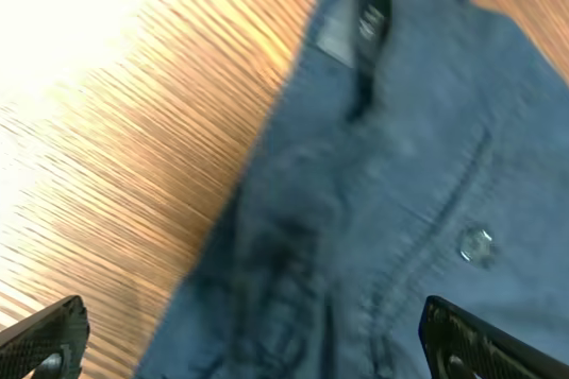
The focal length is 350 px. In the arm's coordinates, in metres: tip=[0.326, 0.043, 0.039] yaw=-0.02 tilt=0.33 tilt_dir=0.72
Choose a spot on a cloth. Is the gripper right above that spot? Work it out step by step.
Cloth: at (461, 157)
Going straight down, the gripper lands at: (223, 242)
Gap right in the picture ≈ 0.116 m
Gap up in the picture ≈ 0.034 m
Picture right, in the arm's axes = (cos(yaw), sin(yaw)) = (cos(-0.02), sin(-0.02)) = (1.000, -0.020)
Picture up, in the arm's axes = (-sin(yaw), cos(yaw)) = (0.020, 1.000)
Move = gap right × picture right + gap up × picture up = 0.116 × (1.000, -0.020) + 0.034 × (0.020, 1.000) = (0.117, 0.032) m
Goal = tip + move = (0.326, 0.043) + (0.117, 0.032) = (0.443, 0.075) m
Distance to move = √(0.117² + 0.032²) = 0.121 m
Lined up (within 0.02 m)? 0.121 ≥ 0.02, so no
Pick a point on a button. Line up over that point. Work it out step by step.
Button: at (477, 239)
Going straight down, the gripper lands at: (223, 242)
Gap right in the picture ≈ 0.136 m
Gap up in the picture ≈ -0.010 m
Picture right, in the arm's axes = (cos(yaw), sin(yaw)) = (cos(-0.02), sin(-0.02)) = (1.000, -0.020)
Picture up, in the arm's axes = (-sin(yaw), cos(yaw)) = (0.020, 1.000)
Move = gap right × picture right + gap up × picture up = 0.136 × (1.000, -0.020) + (-0.010) × (0.020, 1.000) = (0.136, -0.013) m
Goal = tip + move = (0.326, 0.043) + (0.136, -0.013) = (0.462, 0.030) m
Distance to move = √(0.136² + (-0.013)²) = 0.137 m
Already lined up (within 0.02 m)? 0.137 ≥ 0.02, so no
